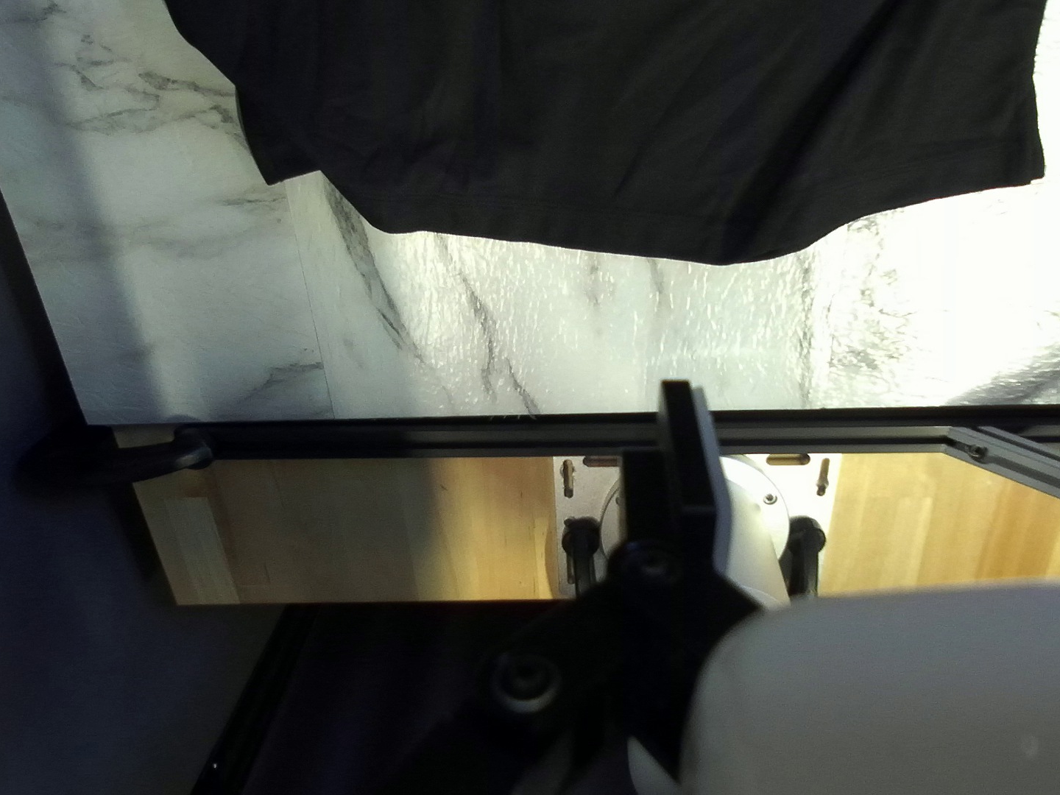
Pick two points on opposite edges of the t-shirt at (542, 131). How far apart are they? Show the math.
Actual size: about 40.1 cm
Endpoints: (245, 131), (1038, 131)
Apparent size = 1038 - 245 = 793 px
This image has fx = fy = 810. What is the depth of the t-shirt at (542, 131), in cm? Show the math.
Depth = focal length * actual size / apparent size = 810 * 40.1 / 793 = 41.0 cm
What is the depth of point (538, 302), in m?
0.47
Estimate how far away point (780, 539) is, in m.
0.55
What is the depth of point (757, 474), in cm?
53.1
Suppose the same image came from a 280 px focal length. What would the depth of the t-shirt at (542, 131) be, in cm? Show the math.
Depth = focal length * actual size / apparent size = 280 * 40.1 / 793 = 14.2 cm
